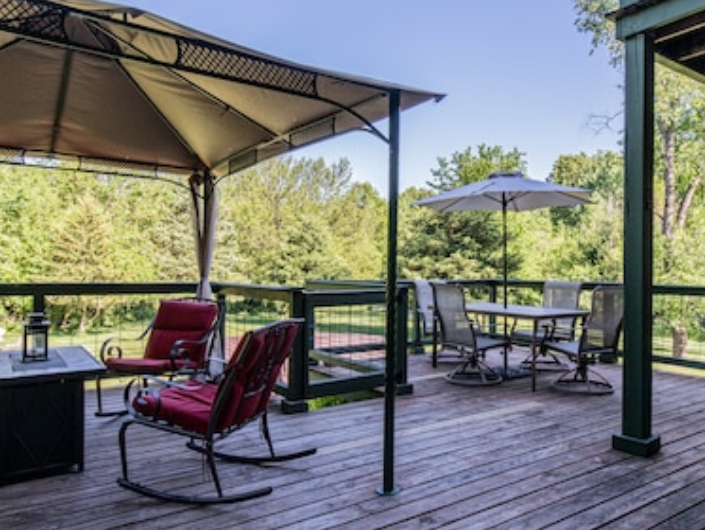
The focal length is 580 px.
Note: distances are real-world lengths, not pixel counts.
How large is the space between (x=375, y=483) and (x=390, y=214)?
146 cm

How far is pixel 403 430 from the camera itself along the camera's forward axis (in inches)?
164

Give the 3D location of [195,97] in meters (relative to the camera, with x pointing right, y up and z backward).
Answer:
(-1.30, 1.41, -4.98)

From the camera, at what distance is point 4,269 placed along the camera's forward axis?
1732cm

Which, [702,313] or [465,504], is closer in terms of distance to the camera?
[465,504]

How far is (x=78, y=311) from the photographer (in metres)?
16.2

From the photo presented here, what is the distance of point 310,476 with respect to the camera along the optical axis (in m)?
3.31

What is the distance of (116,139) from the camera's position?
19.7ft

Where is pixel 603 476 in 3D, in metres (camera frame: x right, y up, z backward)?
(1.44, -1.20, -3.23)

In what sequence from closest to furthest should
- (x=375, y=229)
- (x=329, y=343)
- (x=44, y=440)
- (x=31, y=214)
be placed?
(x=44, y=440) < (x=329, y=343) < (x=31, y=214) < (x=375, y=229)

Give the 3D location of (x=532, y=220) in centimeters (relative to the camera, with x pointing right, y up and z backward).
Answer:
(643, 158, -2030)

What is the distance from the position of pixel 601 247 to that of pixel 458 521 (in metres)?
15.5

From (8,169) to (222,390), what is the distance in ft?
61.9

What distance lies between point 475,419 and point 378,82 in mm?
2657

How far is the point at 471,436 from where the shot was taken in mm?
4014

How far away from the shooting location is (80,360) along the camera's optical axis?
383 centimetres

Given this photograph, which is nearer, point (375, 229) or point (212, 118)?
point (212, 118)

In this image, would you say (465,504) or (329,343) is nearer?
(465,504)

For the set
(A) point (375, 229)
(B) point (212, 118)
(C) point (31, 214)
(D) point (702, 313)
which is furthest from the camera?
(A) point (375, 229)

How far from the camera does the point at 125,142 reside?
610 cm

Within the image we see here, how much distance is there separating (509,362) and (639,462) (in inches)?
141

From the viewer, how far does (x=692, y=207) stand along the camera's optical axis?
1495 cm

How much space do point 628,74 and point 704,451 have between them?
98.1 inches
